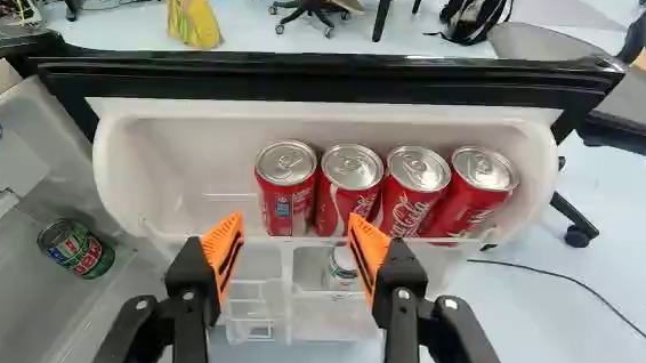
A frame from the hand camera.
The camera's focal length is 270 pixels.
**To centre the fridge near (x=136, y=145) in a zoomed-in view, which direction should the image itself be dragged, right or left?
A. right
B. left**
A

**If you counted objects on each side of the photo's vertical midline, which side's count, left or right, would include the yellow bag near (x=191, y=19)?
A. left
B. right**
A

